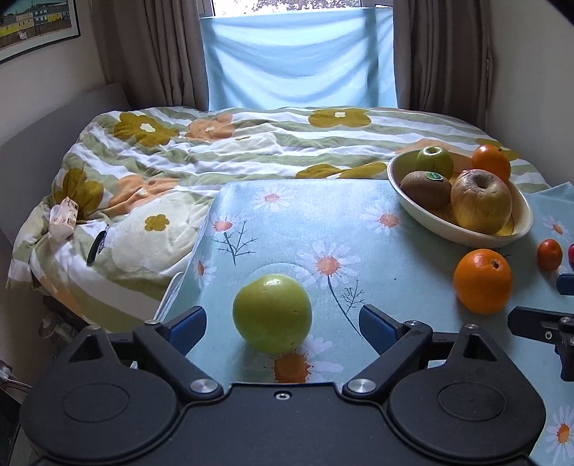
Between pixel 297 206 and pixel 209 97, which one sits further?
pixel 209 97

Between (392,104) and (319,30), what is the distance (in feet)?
2.05

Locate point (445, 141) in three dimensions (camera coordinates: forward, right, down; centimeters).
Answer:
(83.2, 62.5, -41.2)

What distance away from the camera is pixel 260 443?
0.04 m

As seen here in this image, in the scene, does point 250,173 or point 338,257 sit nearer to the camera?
point 338,257

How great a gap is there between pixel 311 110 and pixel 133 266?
3.256 feet

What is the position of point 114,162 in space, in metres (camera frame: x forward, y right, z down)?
(0.847, -0.650, -0.335)

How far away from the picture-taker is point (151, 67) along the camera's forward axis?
1121 mm

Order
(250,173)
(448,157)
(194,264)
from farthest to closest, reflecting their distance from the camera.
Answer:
(250,173), (448,157), (194,264)

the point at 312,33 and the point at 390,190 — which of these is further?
the point at 312,33

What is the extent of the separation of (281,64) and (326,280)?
150.5 centimetres

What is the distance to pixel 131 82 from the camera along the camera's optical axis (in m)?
1.17

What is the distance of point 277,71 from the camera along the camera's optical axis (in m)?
1.30

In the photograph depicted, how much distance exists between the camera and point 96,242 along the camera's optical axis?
2.033 ft

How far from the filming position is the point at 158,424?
4.4 cm

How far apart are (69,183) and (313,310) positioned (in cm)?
100.3

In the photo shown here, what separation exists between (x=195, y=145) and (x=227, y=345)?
3.325 ft

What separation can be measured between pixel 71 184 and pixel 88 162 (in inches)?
4.27

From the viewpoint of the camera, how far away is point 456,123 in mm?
1002

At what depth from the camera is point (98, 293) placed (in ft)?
1.82

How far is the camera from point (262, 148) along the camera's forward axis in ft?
2.93

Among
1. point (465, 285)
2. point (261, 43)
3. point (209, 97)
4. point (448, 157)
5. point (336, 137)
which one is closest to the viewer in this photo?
point (465, 285)

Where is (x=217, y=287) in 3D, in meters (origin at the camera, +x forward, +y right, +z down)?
(0.239, -0.059, 0.036)
